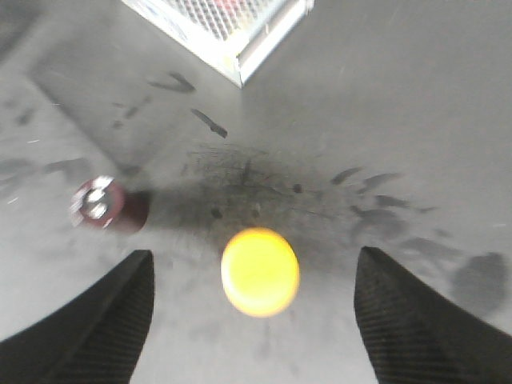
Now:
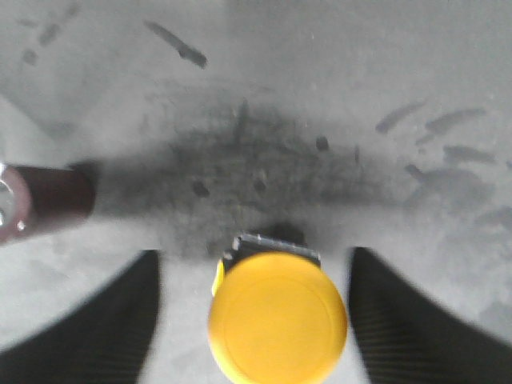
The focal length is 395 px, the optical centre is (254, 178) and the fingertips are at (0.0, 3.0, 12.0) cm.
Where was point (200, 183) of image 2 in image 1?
[216, 209]
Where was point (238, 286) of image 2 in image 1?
[238, 248]
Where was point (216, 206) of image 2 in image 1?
[226, 225]
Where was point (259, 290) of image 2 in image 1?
[250, 249]
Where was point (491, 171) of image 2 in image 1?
[407, 213]
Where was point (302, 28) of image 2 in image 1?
[288, 118]
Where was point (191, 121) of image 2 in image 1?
[214, 169]
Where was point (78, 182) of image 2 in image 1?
[140, 202]
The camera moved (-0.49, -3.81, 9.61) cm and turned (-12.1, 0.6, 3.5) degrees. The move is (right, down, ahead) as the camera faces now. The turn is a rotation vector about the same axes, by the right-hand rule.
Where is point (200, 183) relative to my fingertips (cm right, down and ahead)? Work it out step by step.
Same point in image 1: (216, 209)
Lens distortion: small
With the camera's turn undone = (216, 209) rotated by (12.1, -0.6, -3.5) degrees = (211, 128)
Shift in y = 128 - 183 = -55 px
Pixels from centre = 128 - 178 = -50 px
Depth = (focal length × move down - pixels from centre × move ahead) / shift = (395 × (-3.81) - (-50) × 9.61) / (-55) = (-1504.95 - (-480.5)) / (-55) = -1024.45 / (-55) = 18.6 cm
Right of the camera = (x - centre x) × depth / focal length = (200 - 254) × 18.6 / 395 = -2.5 cm
Down from the camera = (y - centre y) × depth / focal length = (183 - 178) × 18.6 / 395 = 0.2 cm
From the fingertips = (right, down, depth) - fingertips = (-2.5, 0.2, 18.6) - (0.0, 3.0, 12.0) = (-2.5, -2.8, 6.6) cm
Between the fingers? no
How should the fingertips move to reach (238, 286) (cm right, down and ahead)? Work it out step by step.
Same point in image 1: (238, 248)
Lens distortion: small
With the camera's turn undone = (238, 248) rotated by (12.1, -0.6, -3.5) degrees = (236, 165)
Shift in y = 165 - 286 = -121 px
Pixels from centre = 165 - 178 = -13 px
Depth = (focal length × move down - pixels from centre × move ahead) / shift = (395 × (-3.81) - (-13) × 9.61) / (-121) = (-1504.95 - (-124.93)) / (-121) = -1380.02 / (-121) = 11.4 cm
Right of the camera = (x - centre x) × depth / focal length = (238 - 254) × 11.4 / 395 = -0.5 cm
Down from the camera = (y - centre y) × depth / focal length = (286 - 178) × 11.4 / 395 = 3.1 cm
From the fingertips = (right, down, depth) - fingertips = (-0.5, 3.1, 11.4) - (0.0, 3.0, 12.0) = (-0.5, 0.1, -0.6) cm
Between the fingers? yes
